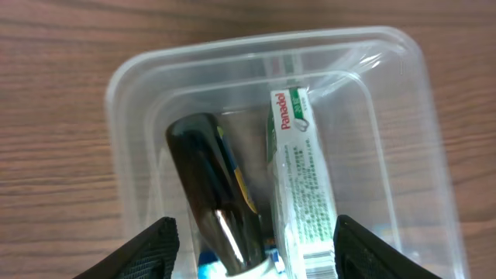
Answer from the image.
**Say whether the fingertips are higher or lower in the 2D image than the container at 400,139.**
The fingertips are lower in the 2D image.

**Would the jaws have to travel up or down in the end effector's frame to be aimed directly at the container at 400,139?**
The gripper should go down.

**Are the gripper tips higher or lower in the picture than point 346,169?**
The gripper tips are lower in the picture.

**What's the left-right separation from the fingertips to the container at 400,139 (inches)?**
Maybe 5.1in to the right.

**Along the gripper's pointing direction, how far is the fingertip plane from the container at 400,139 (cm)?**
Looks like 12.4cm.

